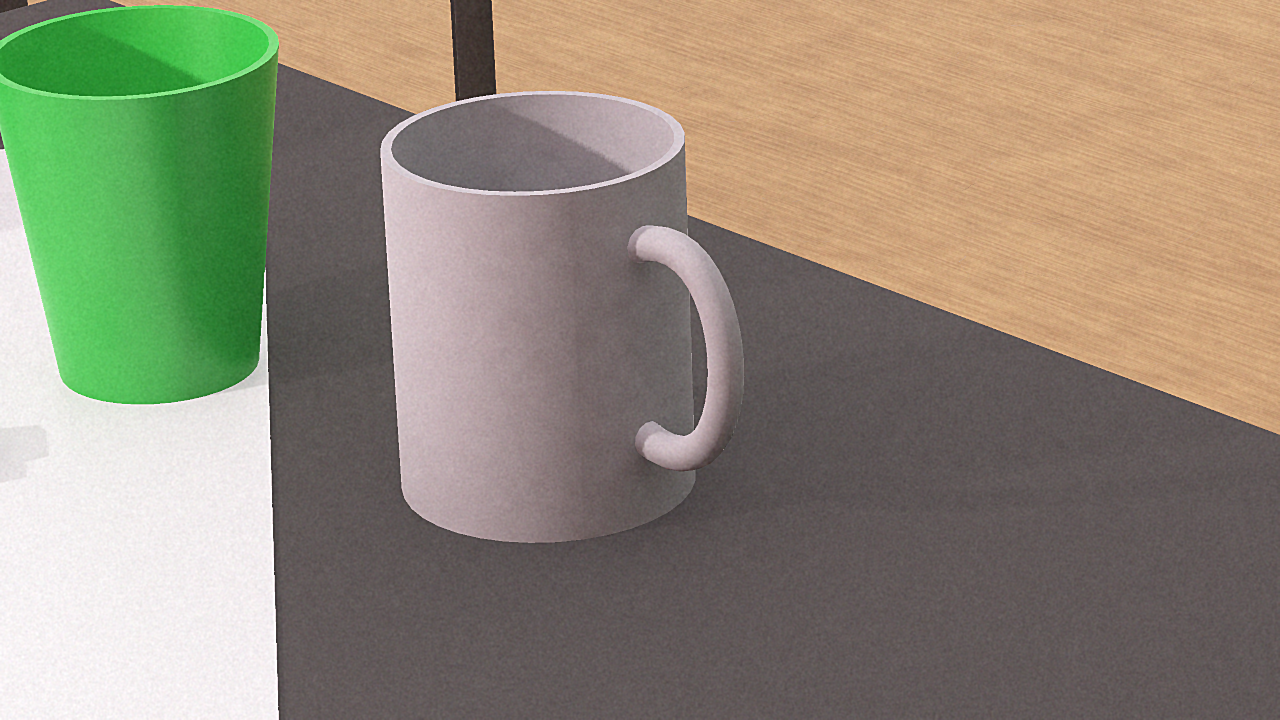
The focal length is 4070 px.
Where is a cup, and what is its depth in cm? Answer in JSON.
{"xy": [145, 192], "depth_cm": 120.5}
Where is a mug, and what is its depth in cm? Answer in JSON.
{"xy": [550, 316], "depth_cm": 111.7}
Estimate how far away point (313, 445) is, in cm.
121.1
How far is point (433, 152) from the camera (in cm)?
117.2
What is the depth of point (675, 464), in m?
1.132
